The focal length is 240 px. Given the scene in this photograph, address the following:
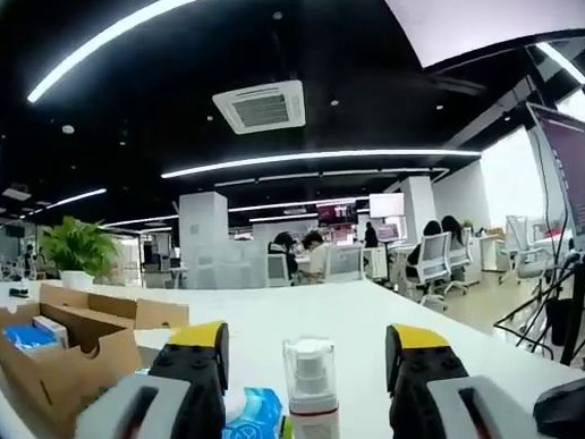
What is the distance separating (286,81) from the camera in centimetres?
214.9

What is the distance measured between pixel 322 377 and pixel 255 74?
8.792 ft

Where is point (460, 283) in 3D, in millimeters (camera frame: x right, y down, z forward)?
(2648, 1011, 2999)

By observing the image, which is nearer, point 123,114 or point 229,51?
point 229,51

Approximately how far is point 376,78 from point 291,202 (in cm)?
315.4

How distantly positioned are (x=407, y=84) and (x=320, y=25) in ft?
4.677

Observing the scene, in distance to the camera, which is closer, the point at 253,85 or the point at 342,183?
the point at 253,85

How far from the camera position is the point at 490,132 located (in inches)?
129.39

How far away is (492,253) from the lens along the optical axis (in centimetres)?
323.8

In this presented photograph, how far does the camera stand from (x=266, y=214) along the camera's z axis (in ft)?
16.544

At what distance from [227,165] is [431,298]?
386.9cm

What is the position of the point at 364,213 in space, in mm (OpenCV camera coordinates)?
(1167, -92, 3764)

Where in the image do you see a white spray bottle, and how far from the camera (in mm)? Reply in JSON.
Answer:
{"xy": [311, 407], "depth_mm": 96}

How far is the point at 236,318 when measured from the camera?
59.7cm

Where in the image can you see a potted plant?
(76,248)

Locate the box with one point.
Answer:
(59, 368)

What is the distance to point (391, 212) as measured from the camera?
11.559 ft

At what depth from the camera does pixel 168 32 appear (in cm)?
141.0

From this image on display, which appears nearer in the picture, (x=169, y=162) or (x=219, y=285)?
(x=219, y=285)

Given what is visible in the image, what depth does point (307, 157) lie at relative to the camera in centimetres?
410.7
